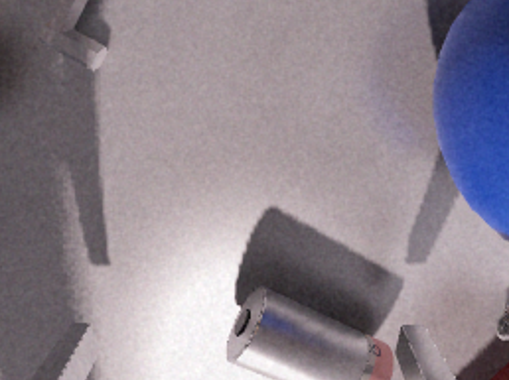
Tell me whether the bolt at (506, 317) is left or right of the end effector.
Right
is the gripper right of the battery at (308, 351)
No
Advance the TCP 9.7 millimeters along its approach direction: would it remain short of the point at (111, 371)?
Yes
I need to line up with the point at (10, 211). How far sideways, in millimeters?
Left 82 millimeters
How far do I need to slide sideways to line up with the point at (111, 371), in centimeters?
Left 5.9 centimeters
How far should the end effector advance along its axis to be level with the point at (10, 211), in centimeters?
Roughly 1.8 centimeters
